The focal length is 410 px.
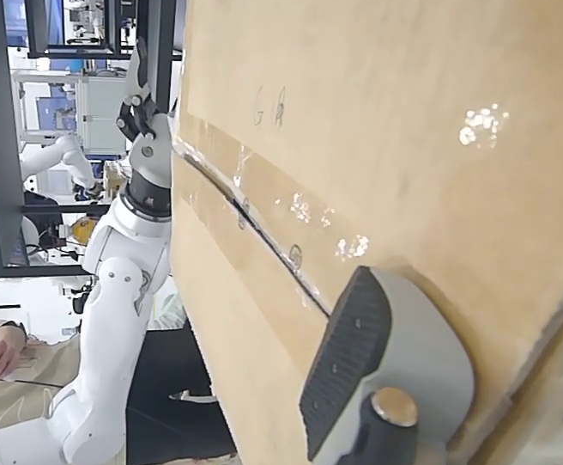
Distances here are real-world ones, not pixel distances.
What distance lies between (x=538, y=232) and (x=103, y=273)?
1.485ft

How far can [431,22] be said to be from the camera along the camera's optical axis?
10.2 centimetres

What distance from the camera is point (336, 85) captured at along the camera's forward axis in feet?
0.436

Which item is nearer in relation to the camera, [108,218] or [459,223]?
[459,223]

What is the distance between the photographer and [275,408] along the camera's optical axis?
178 mm

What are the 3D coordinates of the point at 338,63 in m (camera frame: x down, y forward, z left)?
(-0.049, 0.132, -0.017)

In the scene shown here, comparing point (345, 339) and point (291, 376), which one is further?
point (291, 376)

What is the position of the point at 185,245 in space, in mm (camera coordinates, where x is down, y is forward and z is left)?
(13, 308, 70)

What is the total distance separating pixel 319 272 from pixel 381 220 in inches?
1.33

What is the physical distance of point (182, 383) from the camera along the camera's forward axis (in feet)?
2.750

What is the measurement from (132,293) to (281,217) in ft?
1.169

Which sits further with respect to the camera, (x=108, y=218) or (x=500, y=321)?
(x=108, y=218)

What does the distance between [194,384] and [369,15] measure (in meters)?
0.850

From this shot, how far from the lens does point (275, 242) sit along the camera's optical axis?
0.173m

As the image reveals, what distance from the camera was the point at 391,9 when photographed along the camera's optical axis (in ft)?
0.369

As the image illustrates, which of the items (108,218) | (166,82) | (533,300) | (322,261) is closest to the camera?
(533,300)

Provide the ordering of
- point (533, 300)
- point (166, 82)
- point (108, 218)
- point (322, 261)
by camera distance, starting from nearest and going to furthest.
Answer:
point (533, 300)
point (322, 261)
point (108, 218)
point (166, 82)

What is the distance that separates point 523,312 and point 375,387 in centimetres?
2.9

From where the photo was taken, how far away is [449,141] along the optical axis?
9.8cm

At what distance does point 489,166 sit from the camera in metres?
0.090

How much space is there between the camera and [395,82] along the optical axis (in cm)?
11.2

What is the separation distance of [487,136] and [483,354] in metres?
0.042

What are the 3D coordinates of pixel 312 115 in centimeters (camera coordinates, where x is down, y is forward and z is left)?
(-3.7, 14.5, -1.0)
